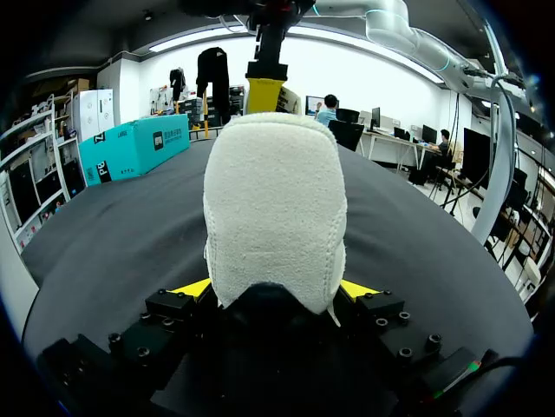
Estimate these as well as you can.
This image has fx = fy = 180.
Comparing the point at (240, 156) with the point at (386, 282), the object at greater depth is the point at (386, 282).
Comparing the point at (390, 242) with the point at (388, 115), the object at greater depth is the point at (388, 115).
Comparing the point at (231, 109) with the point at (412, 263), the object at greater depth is the point at (231, 109).
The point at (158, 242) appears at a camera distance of 172 mm.
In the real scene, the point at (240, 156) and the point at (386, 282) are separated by 152 mm, point to point.
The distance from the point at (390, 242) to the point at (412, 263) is 38 mm.
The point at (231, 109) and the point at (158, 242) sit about 2722 mm from each other.
